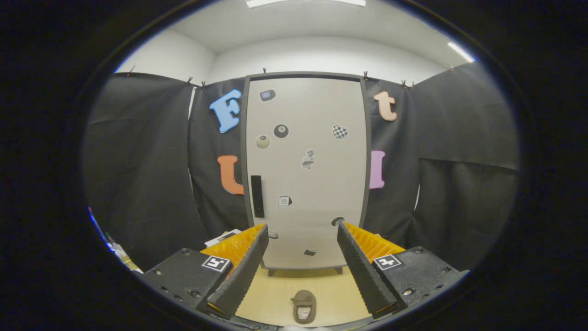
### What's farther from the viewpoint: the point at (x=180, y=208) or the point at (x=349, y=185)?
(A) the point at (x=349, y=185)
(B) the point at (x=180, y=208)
B

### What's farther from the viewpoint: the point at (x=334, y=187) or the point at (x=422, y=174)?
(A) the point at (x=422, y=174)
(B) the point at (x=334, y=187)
A

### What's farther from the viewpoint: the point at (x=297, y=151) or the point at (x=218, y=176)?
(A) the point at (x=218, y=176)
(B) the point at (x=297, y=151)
A

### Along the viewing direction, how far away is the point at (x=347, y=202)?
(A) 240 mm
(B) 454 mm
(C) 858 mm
B

